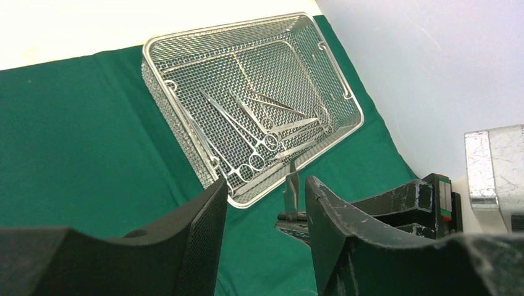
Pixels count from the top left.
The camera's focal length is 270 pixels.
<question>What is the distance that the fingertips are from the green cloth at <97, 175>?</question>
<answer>roughly 269 millimetres</answer>
